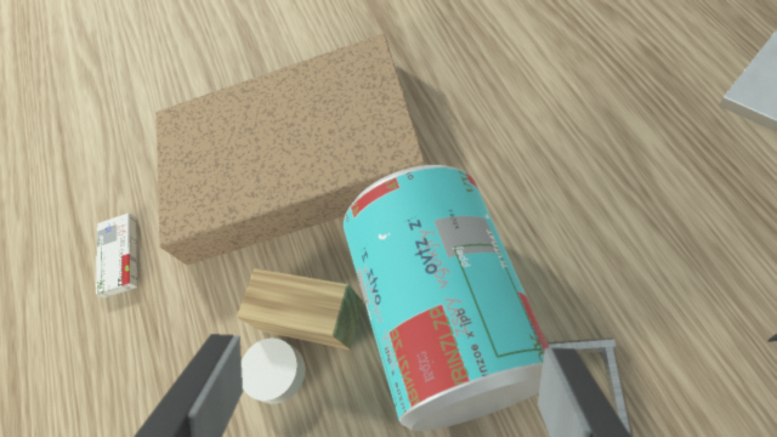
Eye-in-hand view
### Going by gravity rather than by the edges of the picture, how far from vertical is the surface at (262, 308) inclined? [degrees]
90 deg

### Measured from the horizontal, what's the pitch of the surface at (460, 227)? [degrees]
31 deg

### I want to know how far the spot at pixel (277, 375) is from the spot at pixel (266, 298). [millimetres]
42 mm

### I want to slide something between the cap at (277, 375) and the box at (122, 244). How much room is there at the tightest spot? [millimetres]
101 mm

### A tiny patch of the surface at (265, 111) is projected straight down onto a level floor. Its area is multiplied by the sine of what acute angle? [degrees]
90 deg

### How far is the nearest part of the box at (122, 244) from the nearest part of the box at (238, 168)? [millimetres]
36 mm

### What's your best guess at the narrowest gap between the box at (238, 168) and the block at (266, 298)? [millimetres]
32 mm

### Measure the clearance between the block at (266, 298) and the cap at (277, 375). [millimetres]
4 mm

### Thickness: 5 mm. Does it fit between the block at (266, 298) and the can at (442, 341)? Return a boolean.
True

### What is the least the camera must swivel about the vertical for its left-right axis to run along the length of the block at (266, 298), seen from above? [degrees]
14 deg

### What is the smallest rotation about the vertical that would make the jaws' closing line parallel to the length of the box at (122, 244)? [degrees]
74 deg

